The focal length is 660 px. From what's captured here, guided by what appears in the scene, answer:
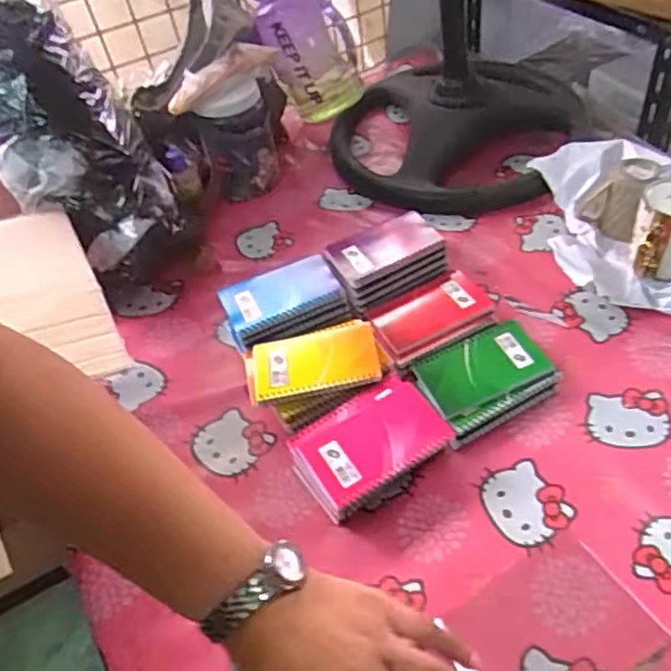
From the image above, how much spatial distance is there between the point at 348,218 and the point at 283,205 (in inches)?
3.88

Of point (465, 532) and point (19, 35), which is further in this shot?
point (19, 35)

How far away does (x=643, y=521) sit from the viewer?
0.57m

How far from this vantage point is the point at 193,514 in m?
0.39

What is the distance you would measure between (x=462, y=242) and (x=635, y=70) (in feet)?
1.79

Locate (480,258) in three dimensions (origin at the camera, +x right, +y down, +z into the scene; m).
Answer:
(0.185, -0.098, 0.823)

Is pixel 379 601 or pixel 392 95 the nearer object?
pixel 379 601

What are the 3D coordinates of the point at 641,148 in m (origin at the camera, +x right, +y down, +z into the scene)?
(0.431, -0.264, 0.884)

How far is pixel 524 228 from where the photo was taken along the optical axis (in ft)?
2.82

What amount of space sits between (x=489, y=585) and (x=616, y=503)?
0.463 ft

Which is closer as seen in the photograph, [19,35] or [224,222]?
[19,35]

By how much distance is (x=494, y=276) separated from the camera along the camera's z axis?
31.94 inches

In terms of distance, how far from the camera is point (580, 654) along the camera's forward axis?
515 mm

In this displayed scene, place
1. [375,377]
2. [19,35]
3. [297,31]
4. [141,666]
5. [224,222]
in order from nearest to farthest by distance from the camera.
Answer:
[141,666] → [375,377] → [19,35] → [224,222] → [297,31]

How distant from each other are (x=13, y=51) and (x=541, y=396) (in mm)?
695

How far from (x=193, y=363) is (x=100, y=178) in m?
0.25

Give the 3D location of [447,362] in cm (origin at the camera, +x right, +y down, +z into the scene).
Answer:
(12.2, 2.9, 70.6)

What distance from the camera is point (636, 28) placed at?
0.89 meters

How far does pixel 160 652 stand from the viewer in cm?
57.4

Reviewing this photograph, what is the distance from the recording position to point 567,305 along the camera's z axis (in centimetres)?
75.2

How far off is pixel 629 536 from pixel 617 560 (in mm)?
26

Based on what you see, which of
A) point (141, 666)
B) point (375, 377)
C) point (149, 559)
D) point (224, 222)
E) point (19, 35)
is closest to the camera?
point (149, 559)

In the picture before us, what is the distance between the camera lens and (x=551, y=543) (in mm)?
578
